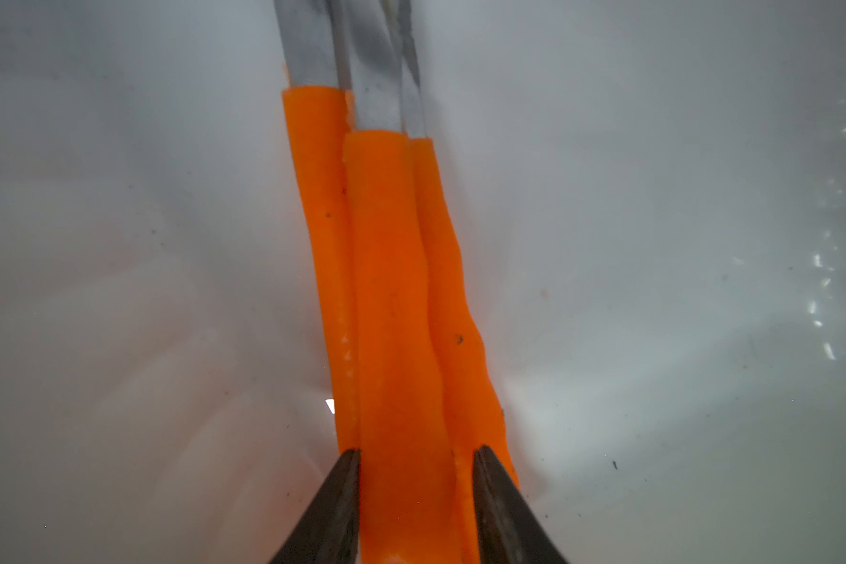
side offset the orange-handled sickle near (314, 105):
left: 0.026 meters
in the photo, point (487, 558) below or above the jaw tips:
below
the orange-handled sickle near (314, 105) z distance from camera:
0.076 meters
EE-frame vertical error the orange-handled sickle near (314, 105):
up: 0.089 meters
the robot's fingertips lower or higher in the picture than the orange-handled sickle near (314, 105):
lower
